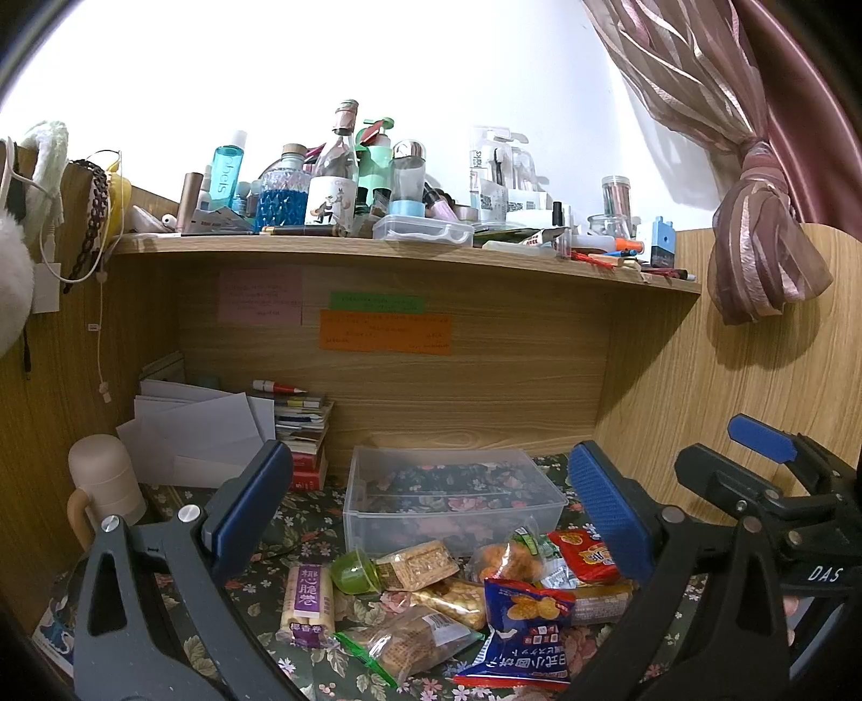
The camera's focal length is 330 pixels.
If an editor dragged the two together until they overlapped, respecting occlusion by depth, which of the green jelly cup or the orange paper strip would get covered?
the orange paper strip
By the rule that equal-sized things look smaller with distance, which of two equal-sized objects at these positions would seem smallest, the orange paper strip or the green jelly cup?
the orange paper strip
